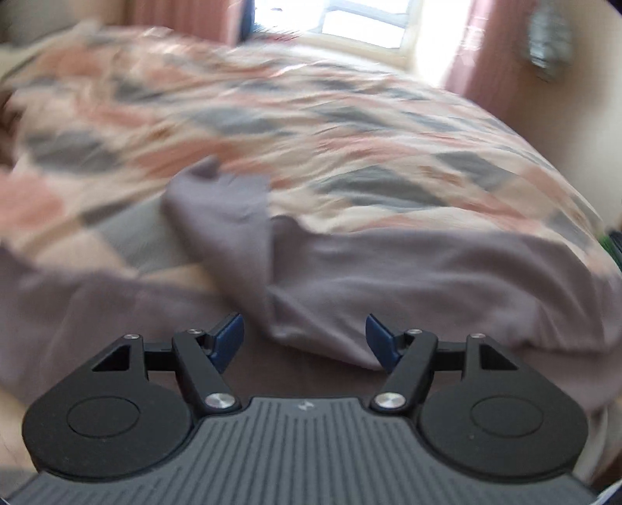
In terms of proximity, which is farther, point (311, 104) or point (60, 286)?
point (311, 104)

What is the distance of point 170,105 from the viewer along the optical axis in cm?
48.0

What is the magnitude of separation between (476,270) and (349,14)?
8.741ft

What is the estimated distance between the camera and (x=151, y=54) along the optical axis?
572 mm

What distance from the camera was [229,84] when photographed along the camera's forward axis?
616 millimetres

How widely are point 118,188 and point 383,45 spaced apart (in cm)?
273.2

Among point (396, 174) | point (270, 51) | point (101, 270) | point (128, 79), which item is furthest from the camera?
point (270, 51)

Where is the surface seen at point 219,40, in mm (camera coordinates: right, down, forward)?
(-512, -1226, 1339)

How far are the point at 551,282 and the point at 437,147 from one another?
0.39 m

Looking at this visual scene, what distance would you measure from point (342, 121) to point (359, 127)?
3.7 centimetres

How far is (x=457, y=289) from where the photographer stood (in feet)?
0.75

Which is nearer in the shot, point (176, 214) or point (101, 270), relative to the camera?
point (101, 270)

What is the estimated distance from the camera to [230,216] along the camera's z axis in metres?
0.24

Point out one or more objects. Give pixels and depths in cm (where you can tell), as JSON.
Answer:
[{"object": "sleeve", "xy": [221, 209], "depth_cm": 25.1}, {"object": "window", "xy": [361, 19]}, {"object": "quilt", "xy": [350, 128], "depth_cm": 52.6}]

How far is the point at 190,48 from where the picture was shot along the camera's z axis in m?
0.76

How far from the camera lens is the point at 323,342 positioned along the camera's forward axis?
16.5cm

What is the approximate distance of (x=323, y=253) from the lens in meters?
0.25

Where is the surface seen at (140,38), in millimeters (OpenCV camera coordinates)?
(-502, -635, 596)
